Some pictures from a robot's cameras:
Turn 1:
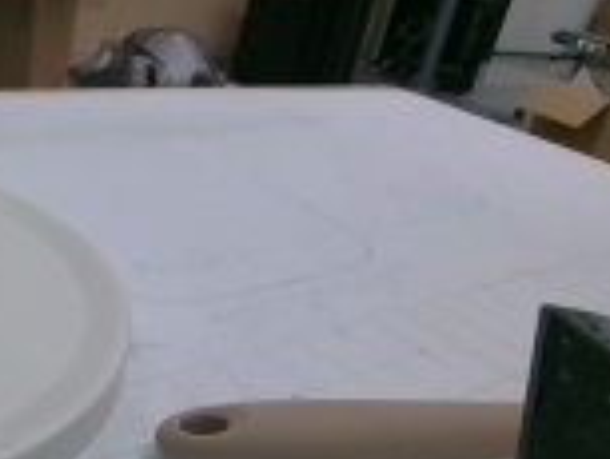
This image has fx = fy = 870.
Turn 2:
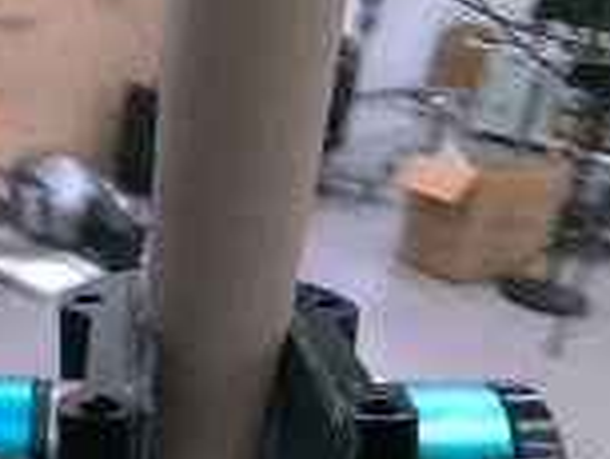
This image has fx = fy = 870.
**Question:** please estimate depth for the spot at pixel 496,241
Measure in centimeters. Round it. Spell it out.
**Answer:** three hundred two centimetres

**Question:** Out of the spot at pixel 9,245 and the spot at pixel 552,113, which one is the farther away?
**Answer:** the spot at pixel 552,113

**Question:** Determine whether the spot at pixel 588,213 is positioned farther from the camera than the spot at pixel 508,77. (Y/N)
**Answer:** N

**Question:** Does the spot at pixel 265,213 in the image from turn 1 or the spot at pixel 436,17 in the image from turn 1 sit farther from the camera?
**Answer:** the spot at pixel 436,17 in the image from turn 1

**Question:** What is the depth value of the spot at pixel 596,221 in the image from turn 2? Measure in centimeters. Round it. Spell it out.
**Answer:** three hundred forty-three centimetres

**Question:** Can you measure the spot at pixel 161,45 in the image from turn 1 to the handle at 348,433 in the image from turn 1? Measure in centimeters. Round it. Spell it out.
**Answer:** two hundred fifty centimetres

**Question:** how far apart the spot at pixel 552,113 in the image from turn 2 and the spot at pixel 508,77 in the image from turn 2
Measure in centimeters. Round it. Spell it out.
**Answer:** twenty-five centimetres

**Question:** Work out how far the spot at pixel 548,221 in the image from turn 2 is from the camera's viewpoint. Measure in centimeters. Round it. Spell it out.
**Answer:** three hundred seventeen centimetres

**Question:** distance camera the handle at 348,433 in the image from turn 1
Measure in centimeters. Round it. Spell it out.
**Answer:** twenty-two centimetres

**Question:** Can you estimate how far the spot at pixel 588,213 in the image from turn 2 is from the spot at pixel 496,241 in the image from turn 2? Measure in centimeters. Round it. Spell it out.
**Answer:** sixty-seven centimetres

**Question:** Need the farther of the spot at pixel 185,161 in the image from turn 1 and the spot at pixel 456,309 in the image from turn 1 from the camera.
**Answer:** the spot at pixel 185,161 in the image from turn 1

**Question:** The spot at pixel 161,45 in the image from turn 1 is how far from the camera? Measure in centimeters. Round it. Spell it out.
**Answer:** two hundred sixty-one centimetres

